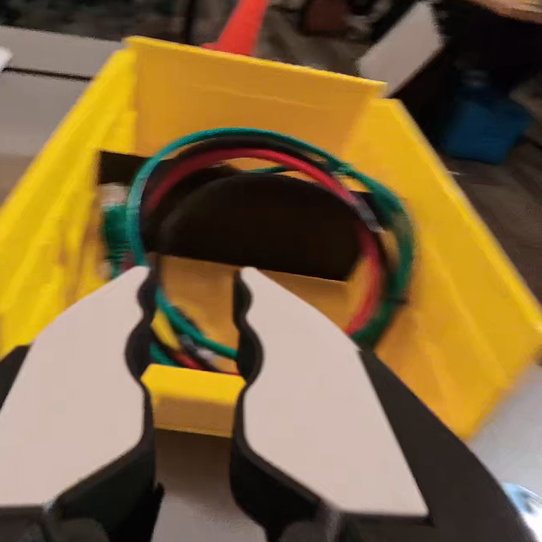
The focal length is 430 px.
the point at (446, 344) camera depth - 9.0in
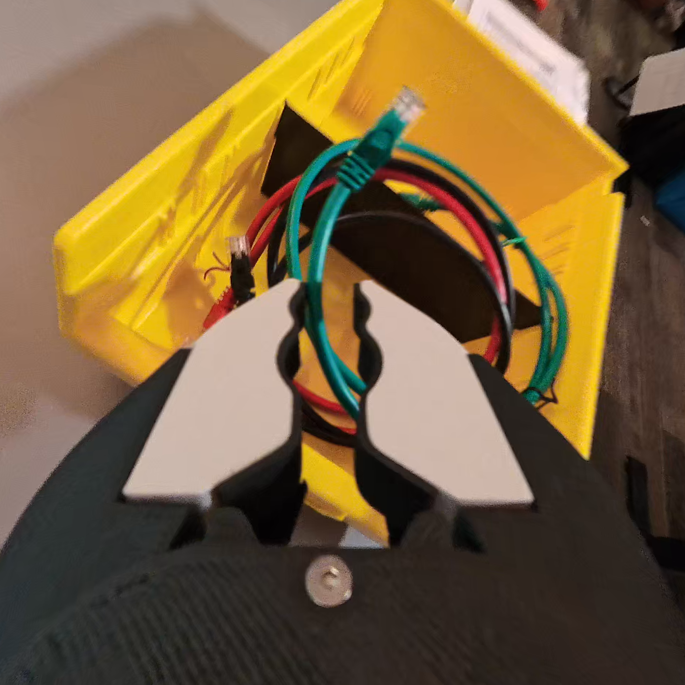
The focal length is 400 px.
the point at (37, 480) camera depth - 7.0in
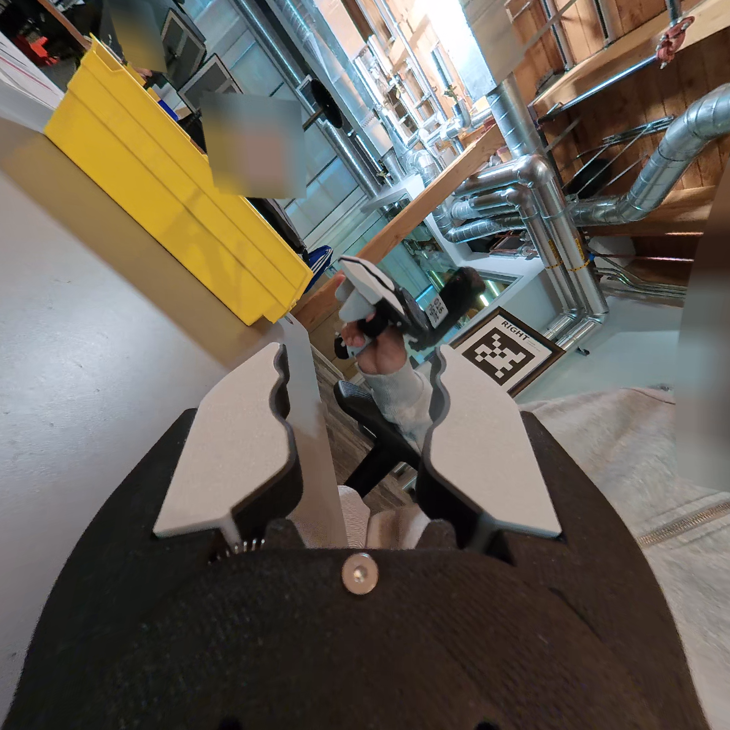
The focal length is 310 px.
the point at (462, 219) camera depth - 152.6in
